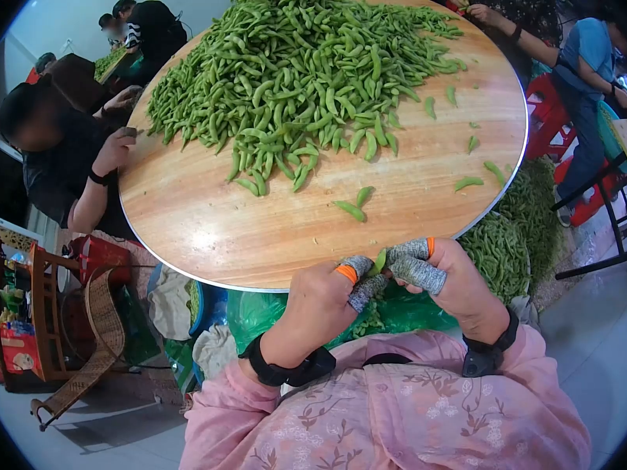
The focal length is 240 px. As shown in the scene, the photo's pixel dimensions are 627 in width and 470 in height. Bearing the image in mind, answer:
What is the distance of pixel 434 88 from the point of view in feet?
1.160

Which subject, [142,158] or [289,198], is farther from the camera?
[142,158]

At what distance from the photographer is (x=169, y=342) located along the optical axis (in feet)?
3.224

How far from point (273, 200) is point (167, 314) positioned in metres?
1.055

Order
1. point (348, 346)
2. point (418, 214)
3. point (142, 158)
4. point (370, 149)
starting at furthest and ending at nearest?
point (142, 158), point (348, 346), point (370, 149), point (418, 214)

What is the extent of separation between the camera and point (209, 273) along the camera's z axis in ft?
1.170

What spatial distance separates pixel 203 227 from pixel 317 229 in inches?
7.77

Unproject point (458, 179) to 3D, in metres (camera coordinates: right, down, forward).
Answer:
(0.218, -0.083, 0.309)

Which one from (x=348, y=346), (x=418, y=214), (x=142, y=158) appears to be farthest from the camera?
(x=142, y=158)

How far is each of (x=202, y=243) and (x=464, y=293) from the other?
37.3 centimetres

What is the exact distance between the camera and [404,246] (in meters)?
0.224

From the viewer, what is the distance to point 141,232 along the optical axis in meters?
0.416

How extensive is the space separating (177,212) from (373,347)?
16.46 inches

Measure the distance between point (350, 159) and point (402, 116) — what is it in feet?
0.419

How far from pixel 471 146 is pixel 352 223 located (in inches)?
9.41

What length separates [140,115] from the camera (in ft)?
1.848

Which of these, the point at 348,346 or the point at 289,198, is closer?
the point at 289,198

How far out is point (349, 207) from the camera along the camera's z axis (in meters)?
0.331

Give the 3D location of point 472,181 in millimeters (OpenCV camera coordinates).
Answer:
(240, -80, 301)

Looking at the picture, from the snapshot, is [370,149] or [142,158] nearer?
[370,149]

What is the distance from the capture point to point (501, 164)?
0.295 meters

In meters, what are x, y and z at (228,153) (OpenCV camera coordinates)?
(-0.157, -0.150, 0.411)

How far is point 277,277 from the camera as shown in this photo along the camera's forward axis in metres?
0.333
